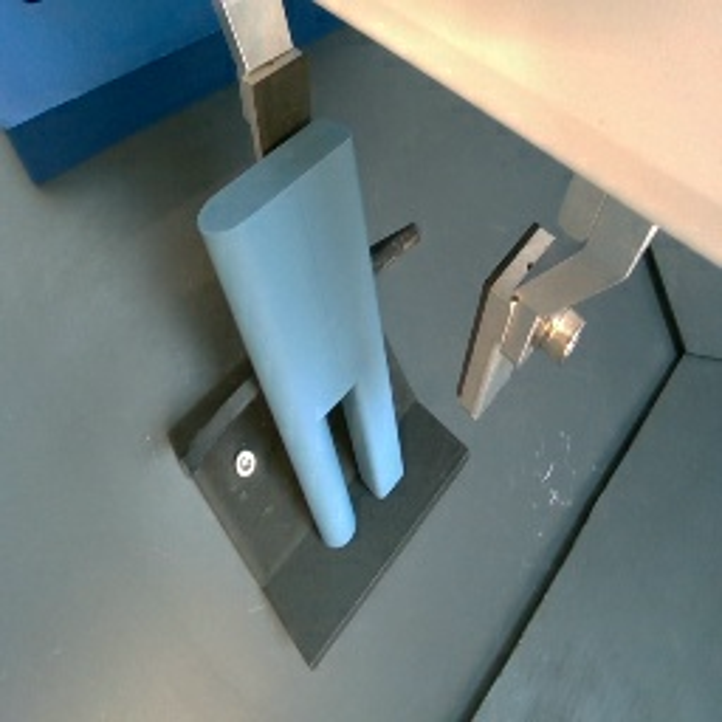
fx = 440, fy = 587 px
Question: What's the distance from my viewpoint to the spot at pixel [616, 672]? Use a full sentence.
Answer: In camera coordinates, the spot at pixel [616, 672] has a depth of 286 mm.

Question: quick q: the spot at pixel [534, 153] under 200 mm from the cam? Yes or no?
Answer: No.

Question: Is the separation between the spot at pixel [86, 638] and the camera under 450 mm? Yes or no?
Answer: Yes.

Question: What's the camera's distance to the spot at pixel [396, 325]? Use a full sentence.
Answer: From the viewpoint of this photo, the spot at pixel [396, 325] is 273 mm away.

